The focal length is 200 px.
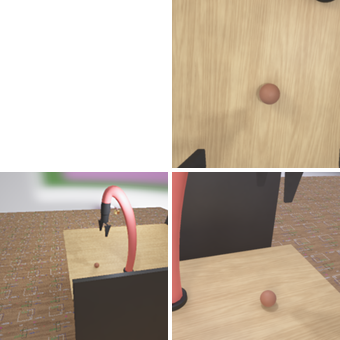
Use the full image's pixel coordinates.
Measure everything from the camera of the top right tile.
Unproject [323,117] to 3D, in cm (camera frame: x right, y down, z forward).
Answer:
(17.5, 8.6, 50.7)

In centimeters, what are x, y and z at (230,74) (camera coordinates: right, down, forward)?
(-6.2, -2.5, 50.4)

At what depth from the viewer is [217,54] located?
0.498 metres

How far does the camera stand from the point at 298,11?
464 millimetres

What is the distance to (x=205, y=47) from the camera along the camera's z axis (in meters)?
0.497

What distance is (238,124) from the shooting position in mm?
528

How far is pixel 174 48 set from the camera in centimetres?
50.3

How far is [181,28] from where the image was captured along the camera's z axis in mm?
493

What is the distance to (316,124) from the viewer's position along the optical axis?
0.512 metres

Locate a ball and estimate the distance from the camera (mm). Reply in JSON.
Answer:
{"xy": [269, 93], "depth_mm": 455}

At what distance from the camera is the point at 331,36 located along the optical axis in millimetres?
468
